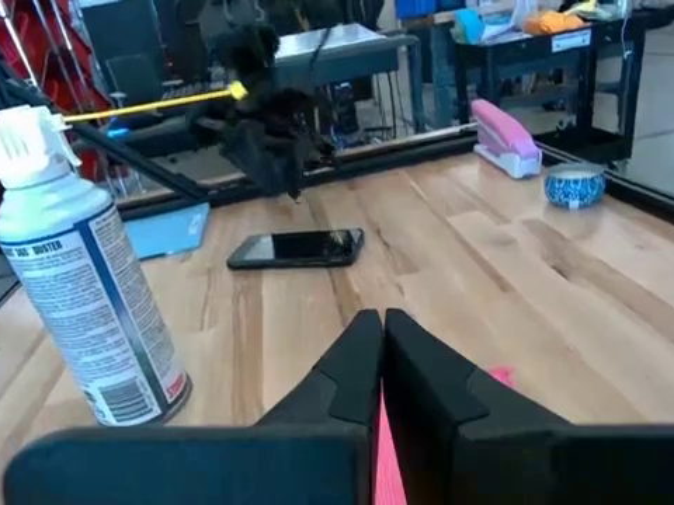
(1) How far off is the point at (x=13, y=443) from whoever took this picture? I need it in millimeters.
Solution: 330
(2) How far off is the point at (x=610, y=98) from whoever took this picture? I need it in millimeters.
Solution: 2945
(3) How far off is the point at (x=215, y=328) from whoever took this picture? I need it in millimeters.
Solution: 422
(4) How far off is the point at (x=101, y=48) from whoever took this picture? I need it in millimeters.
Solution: 3152
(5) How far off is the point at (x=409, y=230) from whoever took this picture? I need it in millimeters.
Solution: 539
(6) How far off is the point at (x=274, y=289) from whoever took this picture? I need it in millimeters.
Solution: 468
